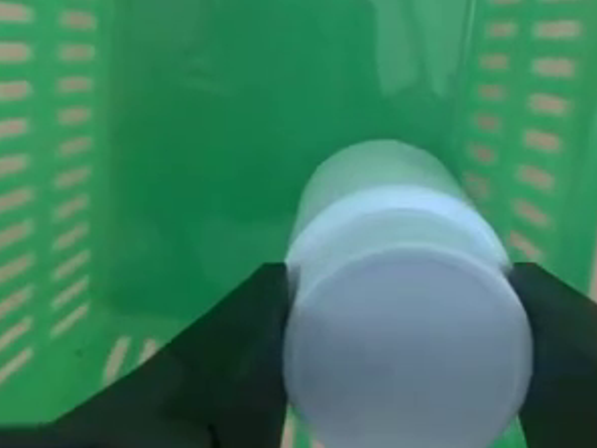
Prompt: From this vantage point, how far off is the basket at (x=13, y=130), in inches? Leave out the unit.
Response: 5.1

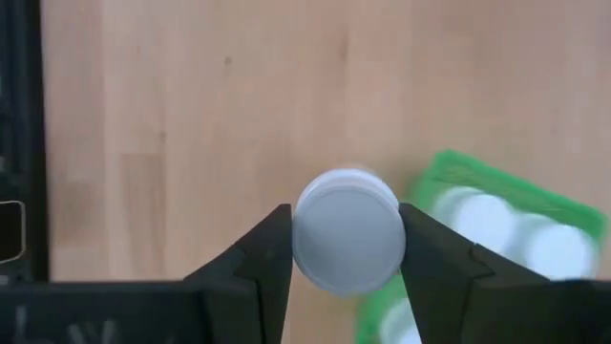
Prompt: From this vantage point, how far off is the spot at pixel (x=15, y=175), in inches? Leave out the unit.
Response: 9.0

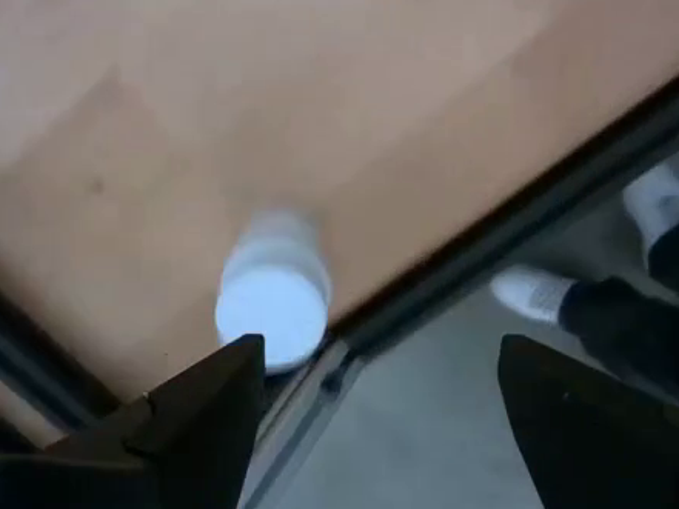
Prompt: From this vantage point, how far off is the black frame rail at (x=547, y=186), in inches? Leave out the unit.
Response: 8.7

